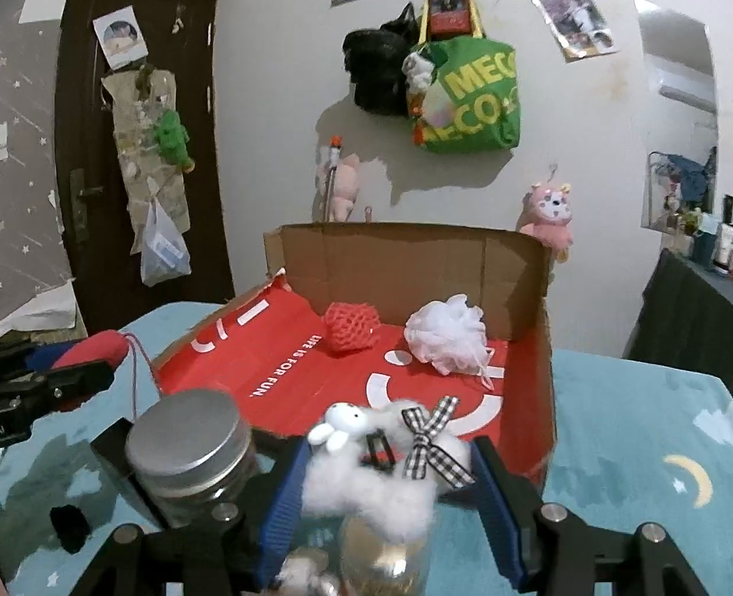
Which has the lower depth value, the point at (387, 591) or the point at (662, 509)?
The point at (387, 591)

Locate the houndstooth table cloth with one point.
Not in view

Estimate the camera's range to the point at (382, 462).
About 4.2 in

